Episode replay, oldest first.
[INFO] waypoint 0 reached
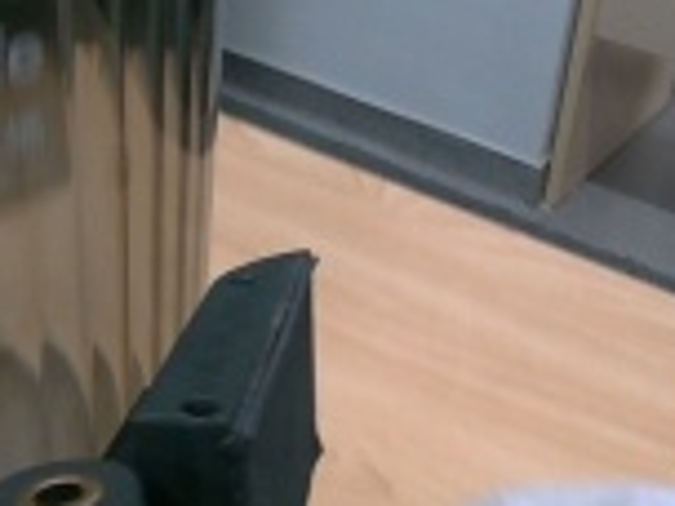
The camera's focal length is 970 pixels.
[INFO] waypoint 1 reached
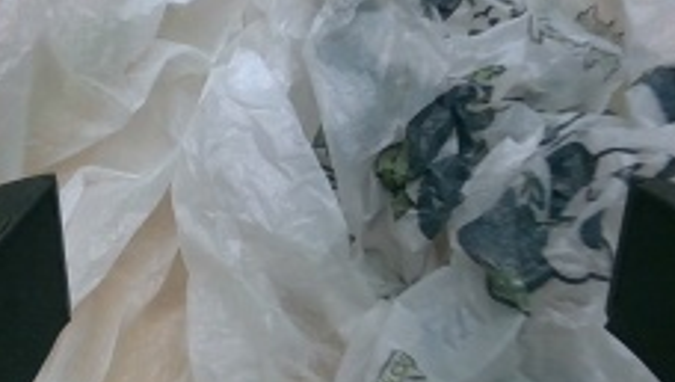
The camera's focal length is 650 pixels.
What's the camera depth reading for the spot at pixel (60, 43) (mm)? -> 181 mm
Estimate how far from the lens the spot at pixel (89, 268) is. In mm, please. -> 176 mm
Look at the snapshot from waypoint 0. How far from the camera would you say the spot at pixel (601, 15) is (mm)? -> 1498 mm
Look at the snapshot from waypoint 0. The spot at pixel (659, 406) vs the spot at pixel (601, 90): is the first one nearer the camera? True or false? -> True
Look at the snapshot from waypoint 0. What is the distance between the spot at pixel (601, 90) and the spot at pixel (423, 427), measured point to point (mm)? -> 1410 mm
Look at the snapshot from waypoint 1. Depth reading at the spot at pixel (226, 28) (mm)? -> 213 mm
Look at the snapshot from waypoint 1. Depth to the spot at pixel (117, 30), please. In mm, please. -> 191 mm
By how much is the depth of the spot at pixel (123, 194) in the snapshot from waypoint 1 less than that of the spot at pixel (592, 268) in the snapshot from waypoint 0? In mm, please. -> 276 mm
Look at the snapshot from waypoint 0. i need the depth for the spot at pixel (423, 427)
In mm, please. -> 368 mm
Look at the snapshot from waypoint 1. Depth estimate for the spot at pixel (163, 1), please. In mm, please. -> 197 mm
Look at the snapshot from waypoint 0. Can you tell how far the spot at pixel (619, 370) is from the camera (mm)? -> 401 mm
